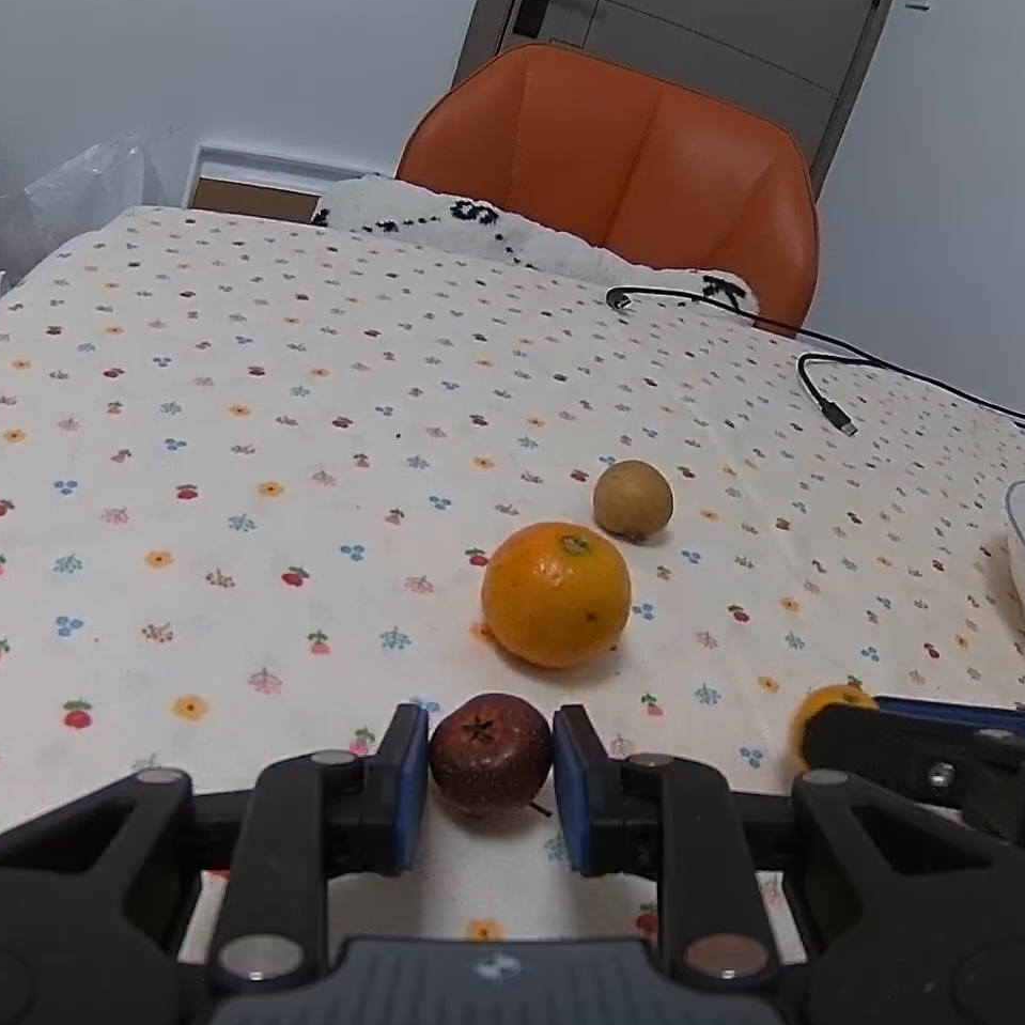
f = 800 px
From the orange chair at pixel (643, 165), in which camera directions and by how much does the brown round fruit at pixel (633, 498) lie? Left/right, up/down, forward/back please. 12.7 cm left, then 42.2 cm down, then 59.0 cm back
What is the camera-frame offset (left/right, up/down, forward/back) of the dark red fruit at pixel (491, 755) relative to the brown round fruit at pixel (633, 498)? 4.6 cm left, then 5.2 cm down, then 12.1 cm back
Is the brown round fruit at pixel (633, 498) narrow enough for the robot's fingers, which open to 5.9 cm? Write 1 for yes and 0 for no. 1
